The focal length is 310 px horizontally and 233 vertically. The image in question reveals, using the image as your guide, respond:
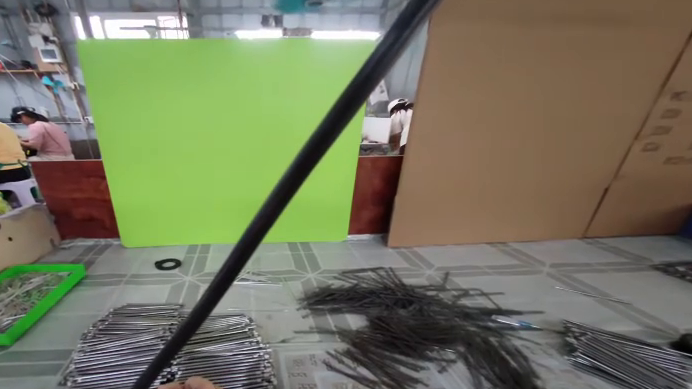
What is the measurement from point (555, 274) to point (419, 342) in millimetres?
512

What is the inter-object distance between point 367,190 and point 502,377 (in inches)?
23.53

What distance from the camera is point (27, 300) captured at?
41.0 centimetres

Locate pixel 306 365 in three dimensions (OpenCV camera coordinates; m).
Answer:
(-0.048, 0.319, 0.400)

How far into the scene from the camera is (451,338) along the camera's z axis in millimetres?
514

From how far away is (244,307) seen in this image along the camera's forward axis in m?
0.519

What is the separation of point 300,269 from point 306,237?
7.28 inches

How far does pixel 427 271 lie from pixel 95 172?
0.847 m

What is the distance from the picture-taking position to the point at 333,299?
57.1cm

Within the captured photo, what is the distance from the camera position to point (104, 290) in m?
0.502

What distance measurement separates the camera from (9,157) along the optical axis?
213.3 centimetres

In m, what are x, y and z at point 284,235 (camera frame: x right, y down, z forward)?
(-0.166, 0.149, 0.861)

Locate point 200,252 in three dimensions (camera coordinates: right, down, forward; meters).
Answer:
(-0.368, 0.191, 0.735)

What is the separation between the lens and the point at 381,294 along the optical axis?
1.966 feet

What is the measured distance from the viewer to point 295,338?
45.3 centimetres

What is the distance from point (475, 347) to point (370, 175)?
564 millimetres

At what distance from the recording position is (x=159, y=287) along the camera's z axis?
538mm

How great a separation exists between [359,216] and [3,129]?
2.910 meters
